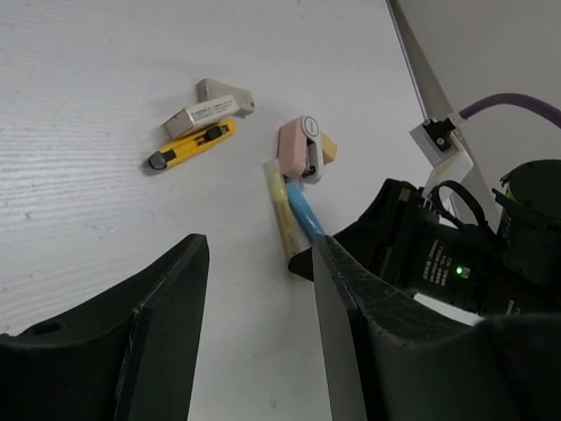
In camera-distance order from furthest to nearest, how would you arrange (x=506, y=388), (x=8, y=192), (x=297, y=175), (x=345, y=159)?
(x=345, y=159) > (x=297, y=175) > (x=8, y=192) > (x=506, y=388)

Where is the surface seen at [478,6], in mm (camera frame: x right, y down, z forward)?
(320, -330, 704)

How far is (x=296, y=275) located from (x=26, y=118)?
0.817 ft

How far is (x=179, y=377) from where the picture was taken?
0.11m

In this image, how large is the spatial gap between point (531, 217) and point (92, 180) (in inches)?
10.47

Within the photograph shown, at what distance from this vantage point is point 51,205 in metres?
0.27

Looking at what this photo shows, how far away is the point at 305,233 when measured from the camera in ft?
1.41

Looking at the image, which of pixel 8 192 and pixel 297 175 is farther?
pixel 297 175

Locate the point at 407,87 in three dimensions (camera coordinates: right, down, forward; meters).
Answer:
(0.202, -0.196, 0.700)

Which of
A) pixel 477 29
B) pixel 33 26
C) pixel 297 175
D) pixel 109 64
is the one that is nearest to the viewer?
pixel 33 26

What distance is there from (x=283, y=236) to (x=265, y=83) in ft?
0.51

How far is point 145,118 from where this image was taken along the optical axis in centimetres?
32.9

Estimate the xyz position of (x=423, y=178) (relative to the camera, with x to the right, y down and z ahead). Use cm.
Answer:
(21.2, -4.8, 65.8)

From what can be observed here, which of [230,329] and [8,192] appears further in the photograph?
[230,329]

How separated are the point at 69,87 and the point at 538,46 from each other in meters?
0.68

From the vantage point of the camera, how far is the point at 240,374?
337 millimetres

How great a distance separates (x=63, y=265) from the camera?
0.864 feet

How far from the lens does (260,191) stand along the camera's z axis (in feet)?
1.31

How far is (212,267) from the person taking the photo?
34.2 centimetres

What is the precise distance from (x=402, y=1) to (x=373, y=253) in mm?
605

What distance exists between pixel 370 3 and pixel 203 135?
45.7 cm

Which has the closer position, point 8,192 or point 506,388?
point 506,388

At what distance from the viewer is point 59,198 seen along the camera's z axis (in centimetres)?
27.1
